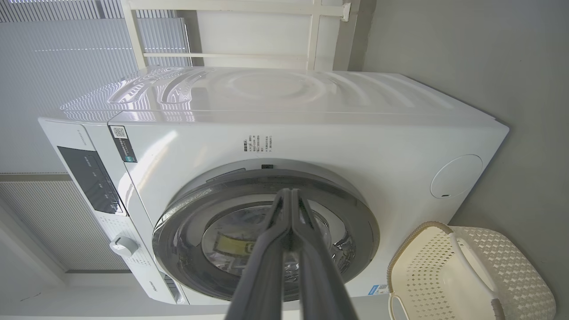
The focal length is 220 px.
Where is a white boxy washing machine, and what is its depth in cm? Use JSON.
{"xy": [182, 143], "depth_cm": 33.7}
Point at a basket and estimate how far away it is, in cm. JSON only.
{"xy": [469, 289], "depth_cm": 48.6}
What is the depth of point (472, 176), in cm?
42.0
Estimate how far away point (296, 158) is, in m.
0.37
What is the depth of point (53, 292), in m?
1.26
